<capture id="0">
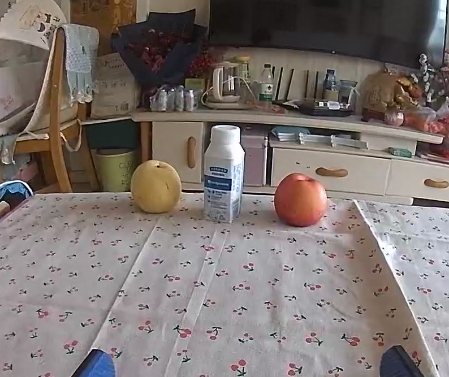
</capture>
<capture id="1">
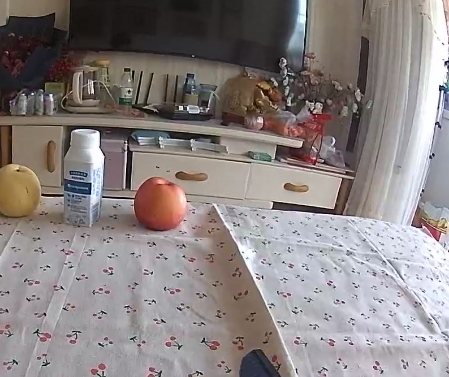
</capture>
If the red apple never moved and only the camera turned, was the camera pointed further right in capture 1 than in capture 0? yes
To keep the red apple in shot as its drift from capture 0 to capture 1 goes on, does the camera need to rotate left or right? left
